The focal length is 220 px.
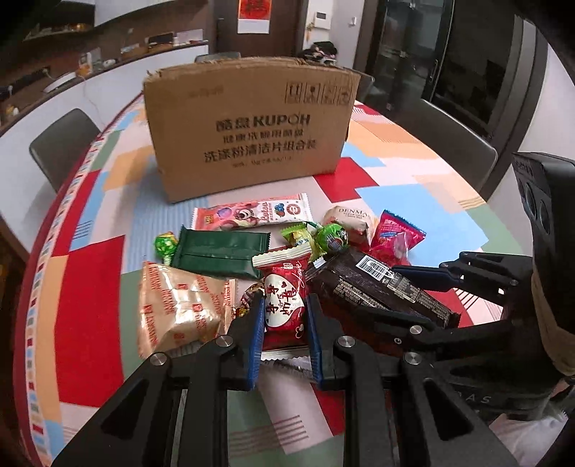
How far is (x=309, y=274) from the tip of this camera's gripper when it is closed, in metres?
0.047

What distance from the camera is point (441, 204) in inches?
11.79

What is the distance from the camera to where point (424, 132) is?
0.545 meters

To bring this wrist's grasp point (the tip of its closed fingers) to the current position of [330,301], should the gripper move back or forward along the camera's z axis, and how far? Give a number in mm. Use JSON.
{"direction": "forward", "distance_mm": 28}

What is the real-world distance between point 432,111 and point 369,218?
2.138 feet

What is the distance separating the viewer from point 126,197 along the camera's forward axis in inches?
9.76

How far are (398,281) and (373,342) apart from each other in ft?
0.172

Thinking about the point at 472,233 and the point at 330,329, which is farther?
the point at 472,233

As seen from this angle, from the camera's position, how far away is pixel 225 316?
0.488 feet

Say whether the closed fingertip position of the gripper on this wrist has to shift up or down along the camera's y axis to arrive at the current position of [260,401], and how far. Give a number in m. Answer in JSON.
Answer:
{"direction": "down", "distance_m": 0.078}

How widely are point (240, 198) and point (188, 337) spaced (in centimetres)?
17.1

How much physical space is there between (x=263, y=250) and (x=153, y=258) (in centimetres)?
11.3

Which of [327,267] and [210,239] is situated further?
[210,239]

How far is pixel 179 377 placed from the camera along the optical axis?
62mm

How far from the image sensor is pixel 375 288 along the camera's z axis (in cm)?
15.0

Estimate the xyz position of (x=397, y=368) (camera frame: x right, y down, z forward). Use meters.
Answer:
(0.042, 0.046, 0.065)

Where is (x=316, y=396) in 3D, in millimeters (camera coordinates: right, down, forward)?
(23, 111, 134)

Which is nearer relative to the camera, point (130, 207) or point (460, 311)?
point (460, 311)

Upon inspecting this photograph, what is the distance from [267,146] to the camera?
229mm

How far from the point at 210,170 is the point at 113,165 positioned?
259 millimetres

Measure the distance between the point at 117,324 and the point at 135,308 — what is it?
25mm

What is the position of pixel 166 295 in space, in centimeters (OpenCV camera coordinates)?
(-7.8, 3.3, 12.7)

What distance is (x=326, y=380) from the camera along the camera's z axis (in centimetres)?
6.5

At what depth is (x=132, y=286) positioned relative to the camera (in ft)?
0.567

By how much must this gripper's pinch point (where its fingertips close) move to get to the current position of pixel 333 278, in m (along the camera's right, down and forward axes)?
(0.036, -0.009, 0.032)

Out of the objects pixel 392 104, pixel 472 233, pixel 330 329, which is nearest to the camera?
pixel 330 329

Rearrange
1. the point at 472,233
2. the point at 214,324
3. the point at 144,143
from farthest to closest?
1. the point at 144,143
2. the point at 472,233
3. the point at 214,324
